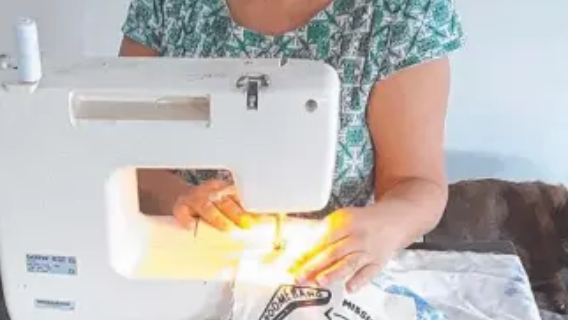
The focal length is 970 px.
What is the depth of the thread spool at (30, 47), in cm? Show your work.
Endpoints: (26, 18), (31, 84)
True span ≈ 6.7 cm
Span in the image = √((31 − 26)² + (84 − 18)²) = 66 px
Depth = focal length × true span ÷ span in the image = 970 × 6.7 ÷ 66 = 98.5 cm
